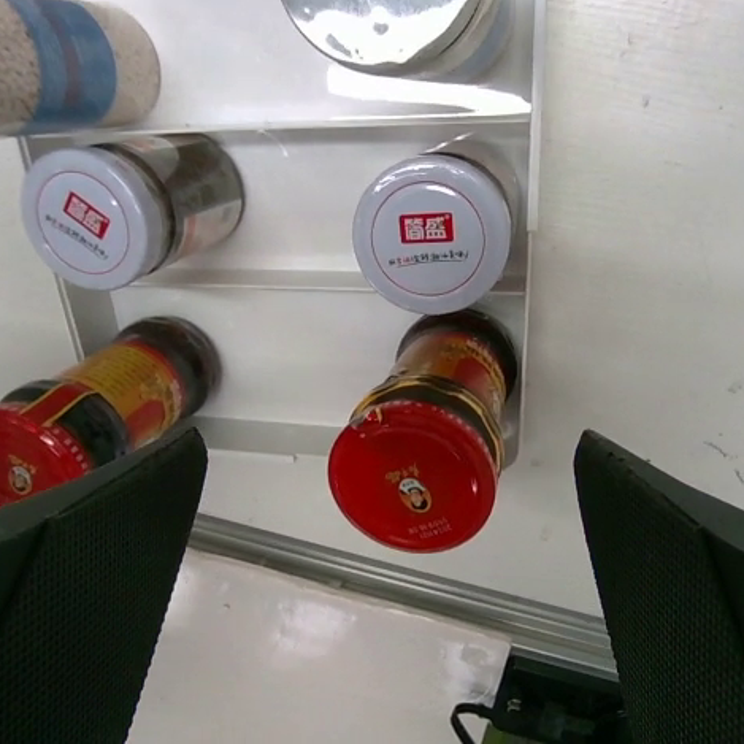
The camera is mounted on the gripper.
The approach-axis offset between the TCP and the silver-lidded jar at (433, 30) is 9.1 centimeters.
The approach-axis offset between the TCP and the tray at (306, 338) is 17.2 centimeters.
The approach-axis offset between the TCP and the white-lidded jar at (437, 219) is 11.3 centimeters.
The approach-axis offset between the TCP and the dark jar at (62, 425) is 7.4 centimeters.
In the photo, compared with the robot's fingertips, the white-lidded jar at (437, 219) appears higher.
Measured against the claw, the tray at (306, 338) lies left.
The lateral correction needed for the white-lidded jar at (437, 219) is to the right.
